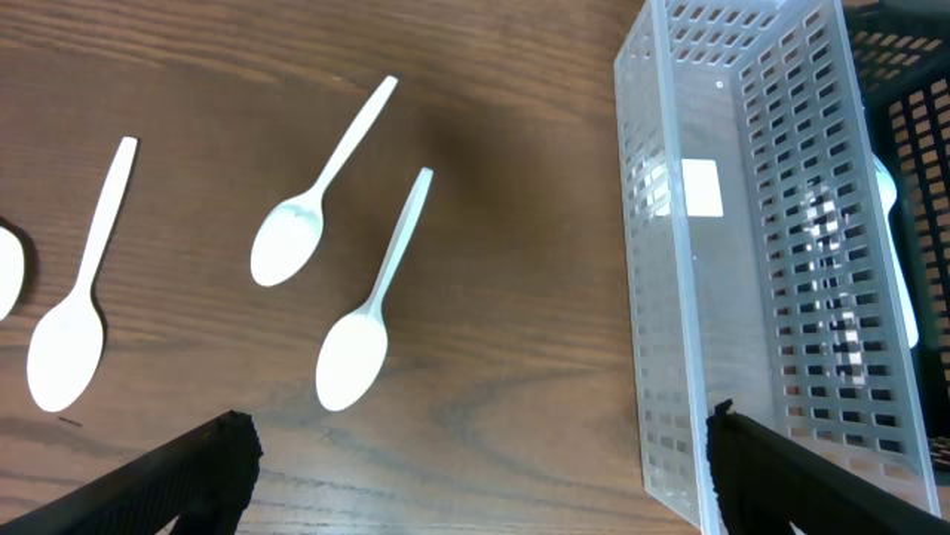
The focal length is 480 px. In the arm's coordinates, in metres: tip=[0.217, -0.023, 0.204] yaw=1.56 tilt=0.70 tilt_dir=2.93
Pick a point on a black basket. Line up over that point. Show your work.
Black basket: pixel (898, 37)
Going straight down, the gripper lands at: (421, 399)
Gap right in the picture ≈ 0.329 m
Gap up in the picture ≈ 0.253 m
Picture right, in the arm's axes = (cos(yaw), sin(yaw)) = (cos(1.56), sin(1.56)) = (0.011, 1.000)
Picture up, in the arm's axes = (-sin(yaw), cos(yaw)) = (-1.000, 0.011)
Move = gap right · picture right + gap up · picture up = 0.329 · (0.011, 1.000) + 0.253 · (-1.000, 0.011) = (-0.249, 0.332) m
Goal = tip + move = (0.217, -0.023) + (-0.249, 0.332) = (-0.032, 0.309) m
Length of the move = √((-0.249)² + 0.332²) = 0.415 m
Lined up already (within 0.02 m)? 0.415 ≥ 0.02, so no
